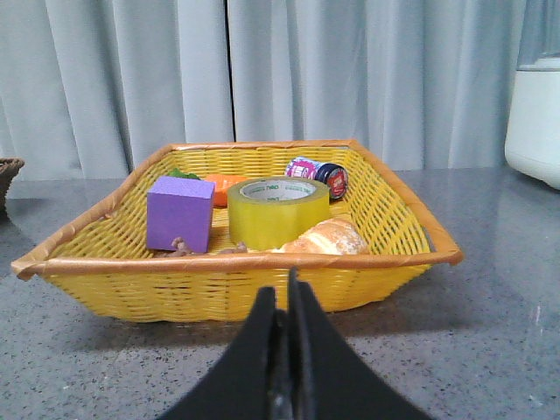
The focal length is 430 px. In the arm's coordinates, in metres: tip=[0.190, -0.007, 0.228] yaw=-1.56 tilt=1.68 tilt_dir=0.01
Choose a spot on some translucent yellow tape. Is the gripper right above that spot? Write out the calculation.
Translucent yellow tape: pixel (280, 213)
Going straight down, the gripper lands: below the picture
Error right in the picture ≈ -0.007 m
Error up in the picture ≈ 0.292 m
Picture right, in the arm's axes = (cos(yaw), sin(yaw)) = (cos(-1.56), sin(-1.56)) = (0.011, -1.000)
Picture up, in the arm's axes = (-sin(yaw), cos(yaw)) = (1.000, 0.011)
Move = error right × picture right + error up × picture up = -0.007 × (0.011, -1.000) + 0.292 × (1.000, 0.011) = (0.292, 0.010) m
Target = tip + move = (0.190, -0.007) + (0.292, 0.010) = (0.482, 0.003) m
Length of the move = √(0.292² + 0.010²) = 0.292 m
Lined up (within 0.02 m)? 0.292 ≥ 0.02, so no
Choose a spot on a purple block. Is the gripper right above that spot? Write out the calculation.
Purple block: pixel (181, 214)
Going straight down, the gripper lands: below the picture
Error right in the picture ≈ -0.102 m
Error up in the picture ≈ 0.295 m
Picture right, in the arm's axes = (cos(yaw), sin(yaw)) = (cos(-1.56), sin(-1.56)) = (0.011, -1.000)
Picture up, in the arm's axes = (-sin(yaw), cos(yaw)) = (1.000, 0.011)
Move = error right × picture right + error up × picture up = -0.102 × (0.011, -1.000) + 0.295 × (1.000, 0.011) = (0.294, 0.105) m
Target = tip + move = (0.190, -0.007) + (0.294, 0.105) = (0.484, 0.098) m
Length of the move = √(0.294² + 0.105²) = 0.312 m
Lined up (within 0.02 m)? 0.312 ≥ 0.02, so no
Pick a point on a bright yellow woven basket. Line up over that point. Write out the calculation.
Bright yellow woven basket: pixel (236, 284)
Going straight down, the gripper lands: below the picture
Error right in the picture ≈ -0.035 m
Error up in the picture ≈ 0.152 m
Picture right, in the arm's axes = (cos(yaw), sin(yaw)) = (cos(-1.56), sin(-1.56)) = (0.011, -1.000)
Picture up, in the arm's axes = (-sin(yaw), cos(yaw)) = (1.000, 0.011)
Move = error right × picture right + error up × picture up = -0.035 × (0.011, -1.000) + 0.152 × (1.000, 0.011) = (0.152, 0.037) m
Target = tip + move = (0.190, -0.007) + (0.152, 0.037) = (0.342, 0.030) m
Length of the move = √(0.152² + 0.037²) = 0.156 m
Lined up already (within 0.02 m)? 0.156 ≥ 0.02, so no
